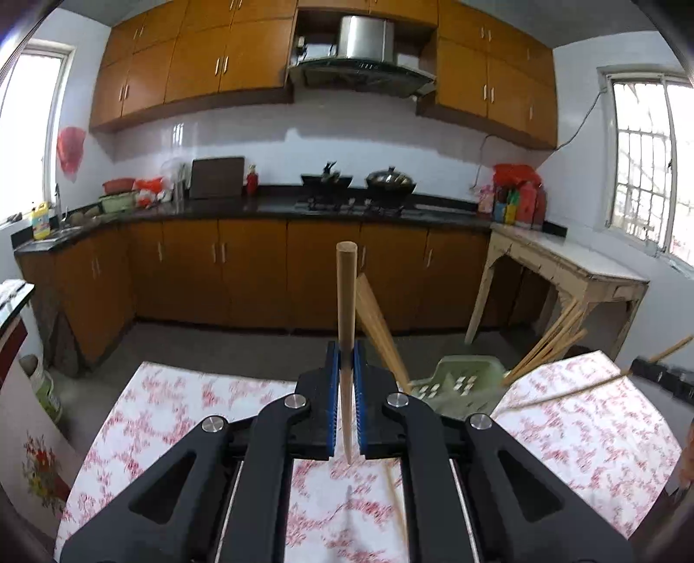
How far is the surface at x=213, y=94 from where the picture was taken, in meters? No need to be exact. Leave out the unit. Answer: 1.18
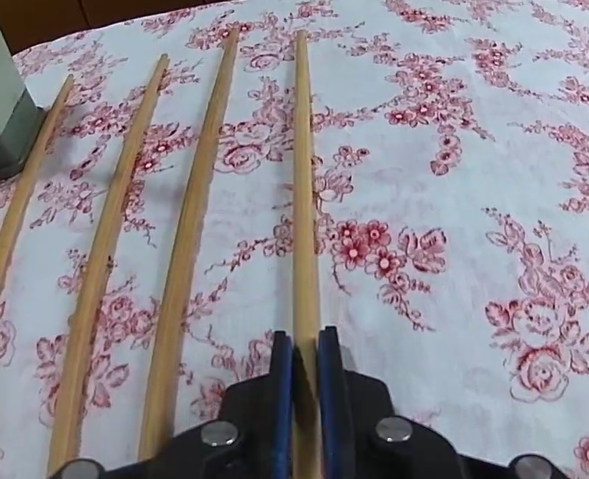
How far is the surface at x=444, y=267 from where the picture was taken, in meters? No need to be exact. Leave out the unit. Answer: 0.15
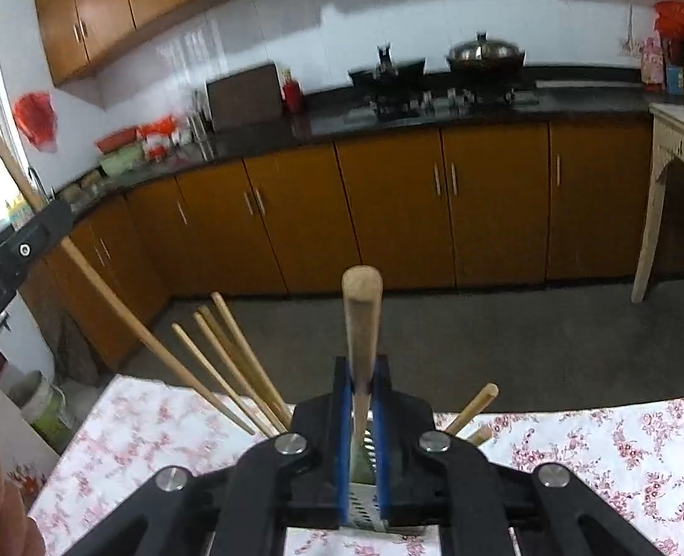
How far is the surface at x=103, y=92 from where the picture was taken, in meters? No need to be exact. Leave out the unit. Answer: 2.03
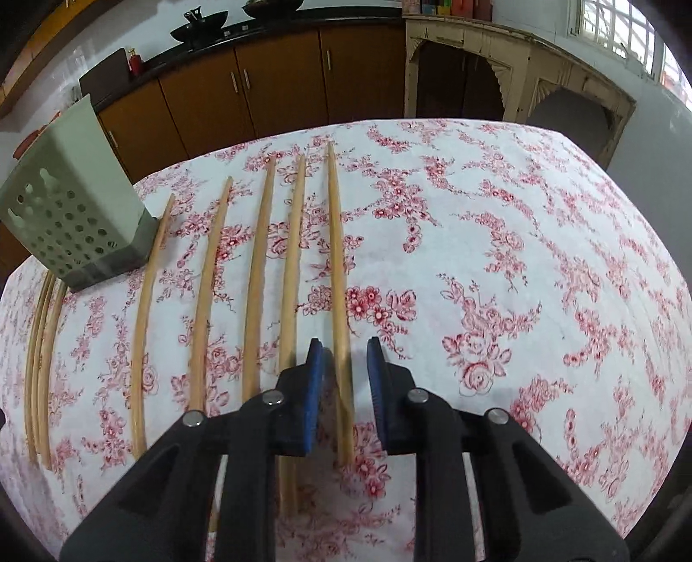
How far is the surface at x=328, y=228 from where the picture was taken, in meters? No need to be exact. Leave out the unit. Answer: 0.18
